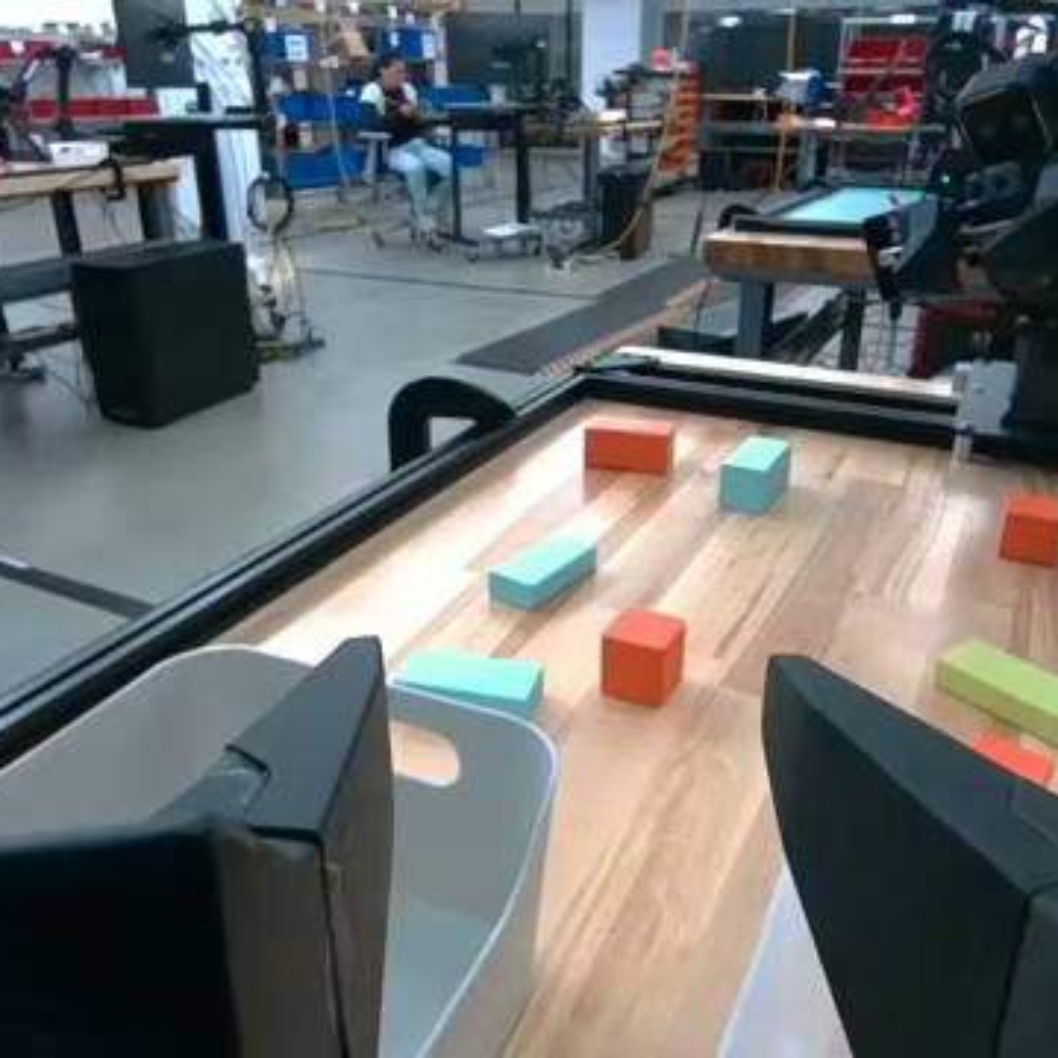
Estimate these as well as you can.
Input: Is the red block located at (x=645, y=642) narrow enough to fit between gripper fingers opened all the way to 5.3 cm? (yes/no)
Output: yes
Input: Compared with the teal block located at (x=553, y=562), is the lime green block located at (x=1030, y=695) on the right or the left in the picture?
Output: right
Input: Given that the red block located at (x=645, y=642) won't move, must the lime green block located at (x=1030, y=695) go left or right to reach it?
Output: left
